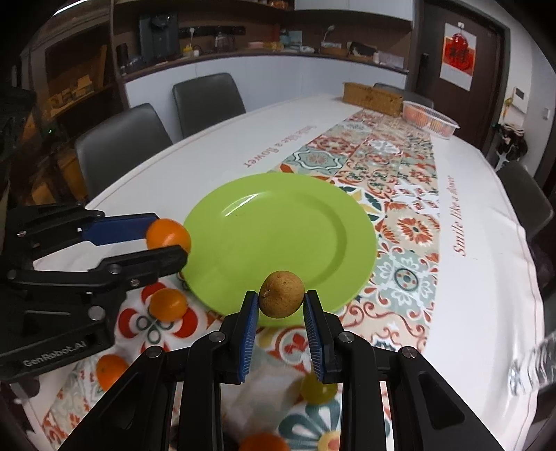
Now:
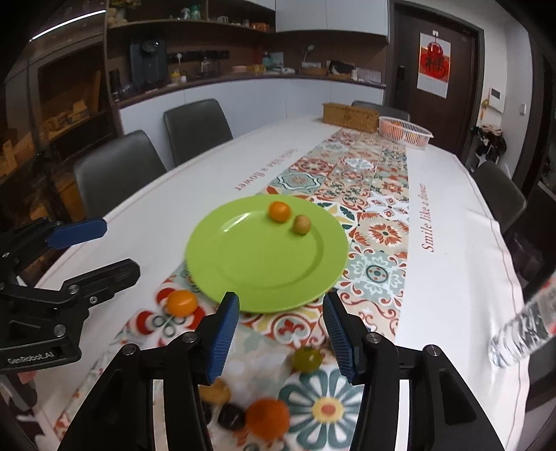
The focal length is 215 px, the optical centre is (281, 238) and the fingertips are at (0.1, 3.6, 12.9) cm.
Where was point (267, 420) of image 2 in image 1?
out of view
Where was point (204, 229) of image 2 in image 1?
[204, 210]
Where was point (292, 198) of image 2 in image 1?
[309, 179]
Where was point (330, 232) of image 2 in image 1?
[355, 222]
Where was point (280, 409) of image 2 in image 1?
[280, 443]
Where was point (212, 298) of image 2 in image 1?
[202, 300]
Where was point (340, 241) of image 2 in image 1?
[367, 234]
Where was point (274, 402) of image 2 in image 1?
[273, 436]
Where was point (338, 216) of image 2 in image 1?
[363, 203]
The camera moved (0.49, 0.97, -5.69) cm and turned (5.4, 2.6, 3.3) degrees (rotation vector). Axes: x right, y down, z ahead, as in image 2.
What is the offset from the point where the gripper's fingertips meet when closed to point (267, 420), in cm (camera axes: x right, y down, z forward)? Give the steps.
Same point in image 1: out of view, so can't triangulate
Estimated depth ≈ 12.0 cm
Right of the camera ≈ -1.1 cm
Down from the camera ≈ 13.9 cm
From the fingertips = (right, down, depth) - fingertips = (-1.1, 13.9, 12.0) - (0.1, 3.6, 12.9) = (-1.2, 10.3, -0.9) cm
Between the fingers? no
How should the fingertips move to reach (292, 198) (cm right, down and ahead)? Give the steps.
Same point in image 1: (309, 179)
Lens distortion: small
Corrected for the turn = (309, 179) rotated by (-5.4, -2.6, -3.3) degrees = (296, 199)
Shift in x = 296 - 292 = 4 px, too small to triangulate
Estimated depth ≈ 36.2 cm
Right of the camera ≈ 1.8 cm
Down from the camera ≈ -6.9 cm
From the fingertips = (right, down, depth) - fingertips = (1.8, -6.9, 36.2) - (0.1, 3.6, 12.9) = (1.7, -10.5, 23.3) cm
Between the fingers? no
